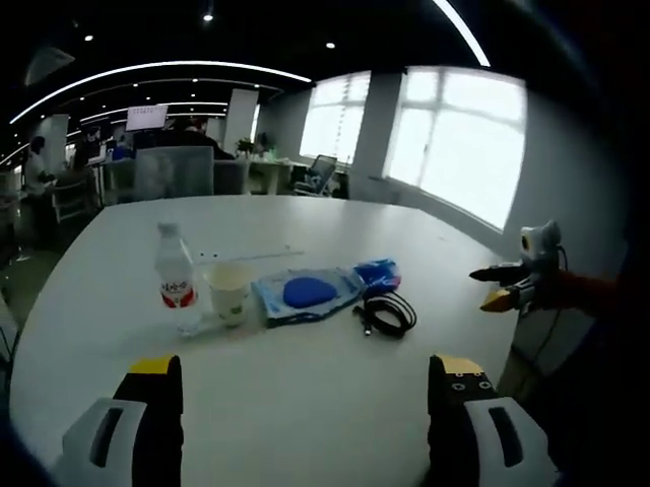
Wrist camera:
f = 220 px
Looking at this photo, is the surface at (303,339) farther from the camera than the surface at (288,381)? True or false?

True

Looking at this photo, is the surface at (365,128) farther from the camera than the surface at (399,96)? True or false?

True

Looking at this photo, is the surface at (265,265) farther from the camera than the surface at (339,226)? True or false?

False

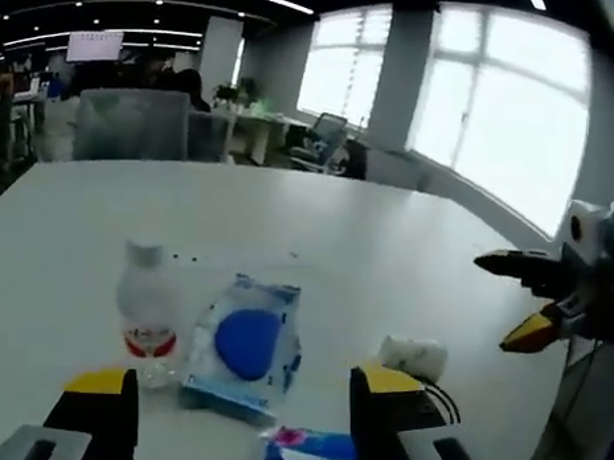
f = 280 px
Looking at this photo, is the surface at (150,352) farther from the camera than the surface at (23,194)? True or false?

False

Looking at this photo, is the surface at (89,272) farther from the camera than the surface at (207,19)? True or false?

False

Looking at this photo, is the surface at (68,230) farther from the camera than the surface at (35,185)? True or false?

False

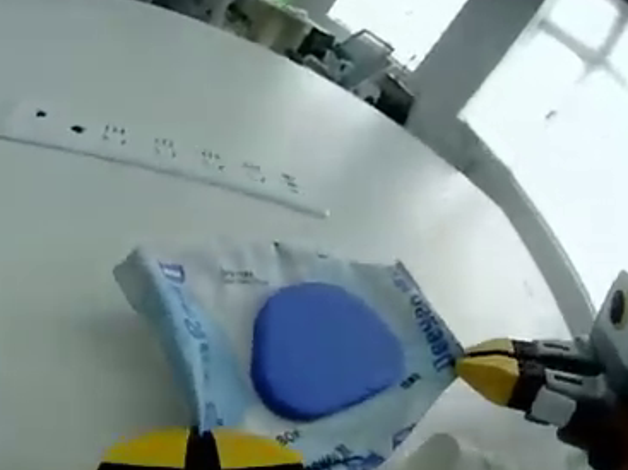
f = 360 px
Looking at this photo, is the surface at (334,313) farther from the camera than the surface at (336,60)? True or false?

False

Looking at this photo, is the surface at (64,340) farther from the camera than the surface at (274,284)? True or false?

False

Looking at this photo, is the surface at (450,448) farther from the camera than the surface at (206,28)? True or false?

False

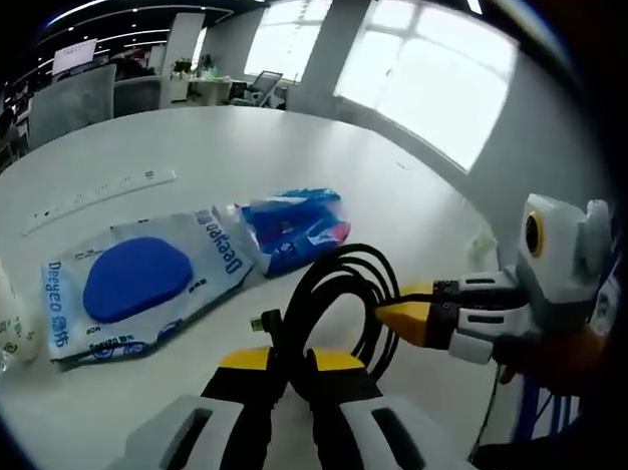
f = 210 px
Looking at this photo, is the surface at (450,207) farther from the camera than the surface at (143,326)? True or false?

True

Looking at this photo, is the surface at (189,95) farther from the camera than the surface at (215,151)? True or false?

True

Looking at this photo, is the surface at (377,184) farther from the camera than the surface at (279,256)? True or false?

True

